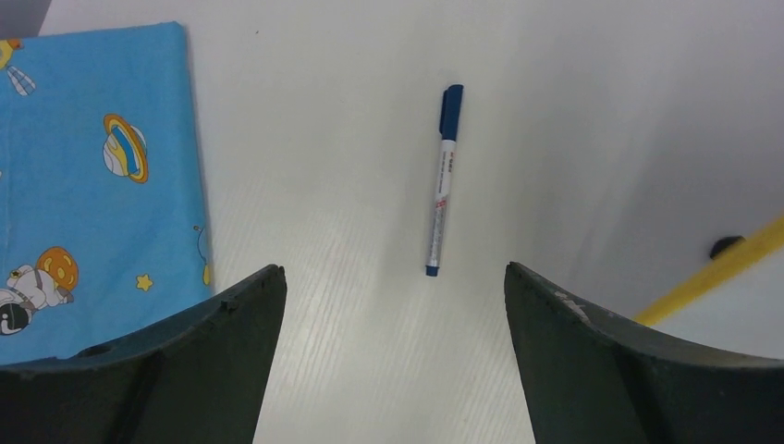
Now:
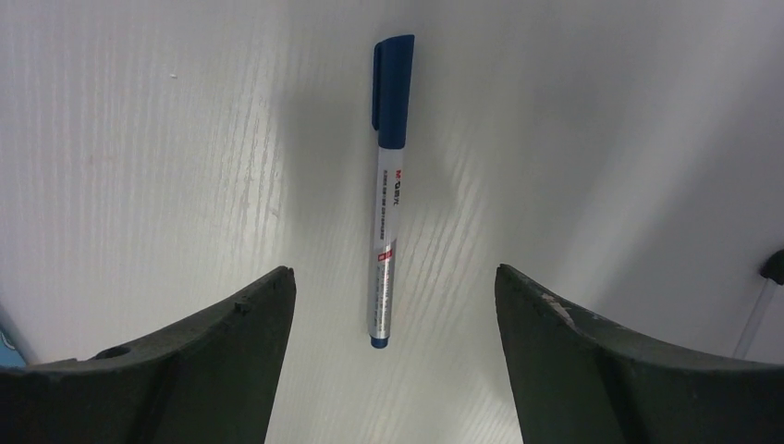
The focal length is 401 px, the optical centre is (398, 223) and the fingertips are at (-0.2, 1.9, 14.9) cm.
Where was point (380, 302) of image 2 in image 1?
[435, 237]
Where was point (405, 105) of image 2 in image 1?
[457, 119]
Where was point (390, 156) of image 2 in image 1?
[448, 144]
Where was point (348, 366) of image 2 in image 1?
[406, 293]
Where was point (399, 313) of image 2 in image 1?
[449, 247]
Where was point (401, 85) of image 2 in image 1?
[456, 108]
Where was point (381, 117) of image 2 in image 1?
[444, 125]
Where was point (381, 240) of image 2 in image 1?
[439, 193]
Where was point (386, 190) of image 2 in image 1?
[444, 162]
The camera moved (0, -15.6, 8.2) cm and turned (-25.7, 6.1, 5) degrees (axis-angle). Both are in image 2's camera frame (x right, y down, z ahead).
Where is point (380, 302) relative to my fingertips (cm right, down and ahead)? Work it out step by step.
Match in image 1: (435, 237)
Lens distortion: small
Corrected for the turn = (435, 237) rotated by (25.7, -6.1, -5) degrees = (386, 46)
Parallax in y = 46 - 302 = -256 px
Pixels from centre = 46 - 223 = -177 px
Depth = (focal length × move down - pixels from centre × move ahead) / parallax = (401 × (-15.6) - (-177) × 8.2) / (-256) = (-6255.6 - (-1451.4)) / (-256) = -4804.2 / (-256) = 18.8 cm
Right of the camera = (x - centre x) × depth / focal length = (380 - 398) × 18.8 / 401 = -0.8 cm
Down from the camera = (y - centre y) × depth / focal length = (302 - 223) × 18.8 / 401 = 3.7 cm
Offset = (right, down, depth) - fingertips = (-0.8, 3.7, 18.8) - (-0.2, 1.9, 14.9) = (-0.6, 1.8, 3.9) cm
Would closing now pinch that exact spot? no
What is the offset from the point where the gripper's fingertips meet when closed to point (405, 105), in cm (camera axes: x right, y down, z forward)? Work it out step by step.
Match in image 1: (457, 119)
Lens distortion: small
Corrected for the turn = (457, 119) rotated by (25.7, -6.1, -5) degrees = (402, -118)
Parallax in y = -118 - 105 = -223 px
Pixels from centre = -118 - 223 = -341 px
Depth = (focal length × move down - pixels from centre × move ahead) / parallax = (401 × (-15.6) - (-341) × 8.2) / (-223) = (-6255.6 - (-2796.2)) / (-223) = -3459.4 / (-223) = 15.5 cm
Right of the camera = (x - centre x) × depth / focal length = (405 - 398) × 15.5 / 401 = 0.3 cm
Down from the camera = (y - centre y) × depth / focal length = (105 - 223) × 15.5 / 401 = -4.6 cm
Offset = (right, down, depth) - fingertips = (0.3, -4.6, 15.5) - (-0.2, 1.9, 14.9) = (0.5, -6.5, 0.6) cm
Would closing now pinch that exact spot? no
